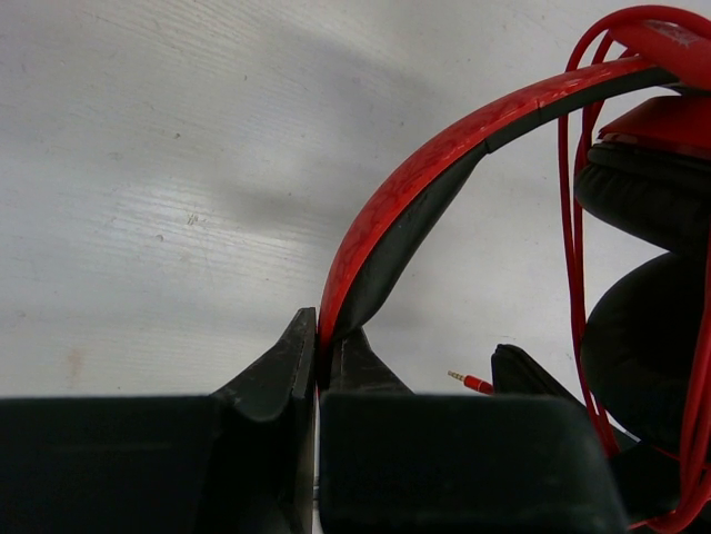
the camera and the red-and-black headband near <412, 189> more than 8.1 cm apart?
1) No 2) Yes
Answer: 2
